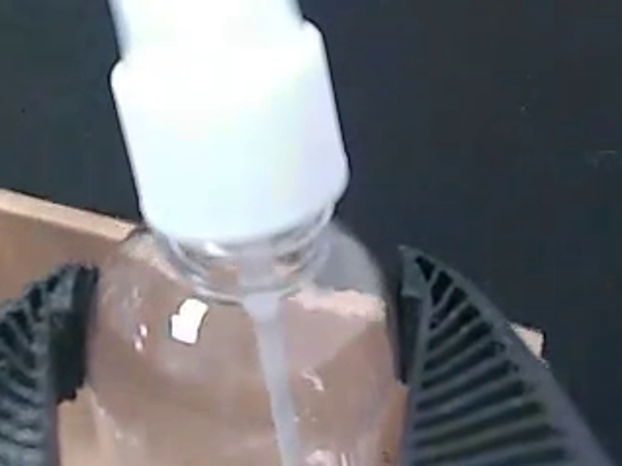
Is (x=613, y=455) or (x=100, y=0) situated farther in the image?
(x=100, y=0)

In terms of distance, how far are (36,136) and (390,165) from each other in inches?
4.11

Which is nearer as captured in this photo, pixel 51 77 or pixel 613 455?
pixel 613 455

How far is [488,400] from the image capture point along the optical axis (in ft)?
0.330

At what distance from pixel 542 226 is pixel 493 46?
73 mm

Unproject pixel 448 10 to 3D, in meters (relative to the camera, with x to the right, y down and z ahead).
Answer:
(0.047, -0.075, 0.296)

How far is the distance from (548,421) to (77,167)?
0.184m

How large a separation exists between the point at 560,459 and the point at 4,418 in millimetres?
57

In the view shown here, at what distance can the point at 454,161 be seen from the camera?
0.255 meters

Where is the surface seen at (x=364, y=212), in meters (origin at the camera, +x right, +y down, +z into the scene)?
(0.015, -0.006, 0.244)

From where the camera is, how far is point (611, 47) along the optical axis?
0.936 ft

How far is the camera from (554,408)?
0.098 metres

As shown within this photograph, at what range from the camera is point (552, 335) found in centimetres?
22.2

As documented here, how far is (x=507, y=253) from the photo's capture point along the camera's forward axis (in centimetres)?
23.6

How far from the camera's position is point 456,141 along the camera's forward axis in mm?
259

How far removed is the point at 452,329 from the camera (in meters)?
0.112

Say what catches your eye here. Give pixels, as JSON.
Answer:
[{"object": "upright capped bottle", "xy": [233, 143]}]
